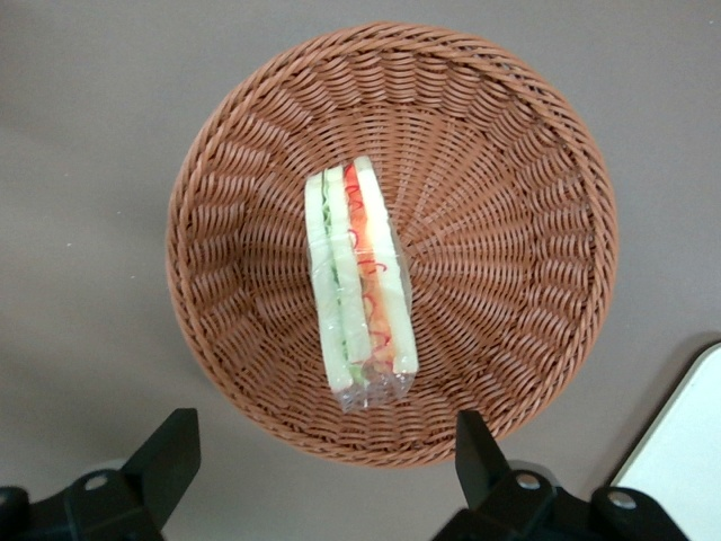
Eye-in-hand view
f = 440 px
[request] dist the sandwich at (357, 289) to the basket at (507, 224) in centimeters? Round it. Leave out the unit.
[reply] 14
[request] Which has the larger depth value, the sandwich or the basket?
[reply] basket
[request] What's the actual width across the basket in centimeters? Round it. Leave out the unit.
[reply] 29
